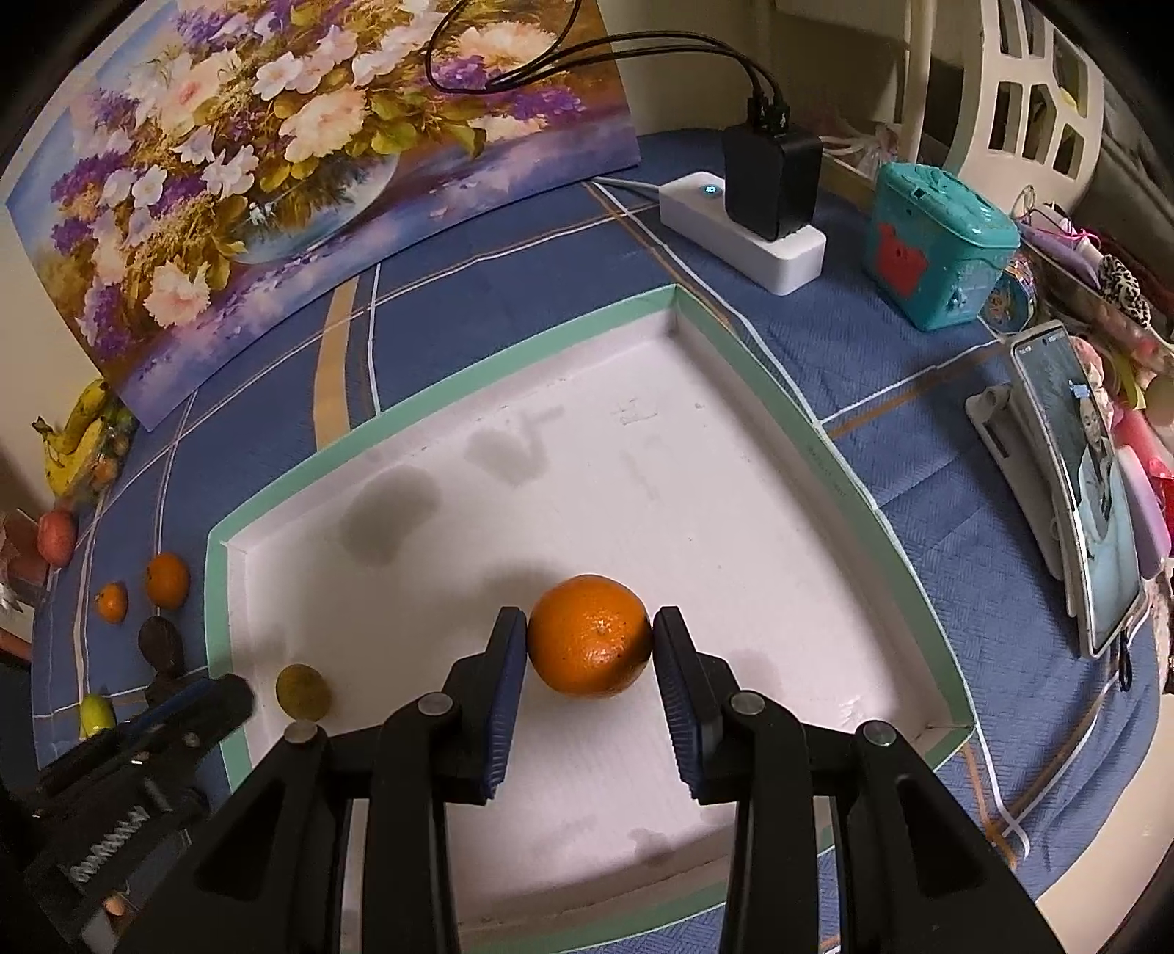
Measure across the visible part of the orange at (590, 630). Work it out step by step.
Physical span ≈ 3.4 cm
Endpoints: (590, 574), (590, 697)
Apparent span = 697 − 574 = 123 px
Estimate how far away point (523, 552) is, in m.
0.184
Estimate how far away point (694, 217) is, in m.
0.241
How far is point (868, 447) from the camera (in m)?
0.177
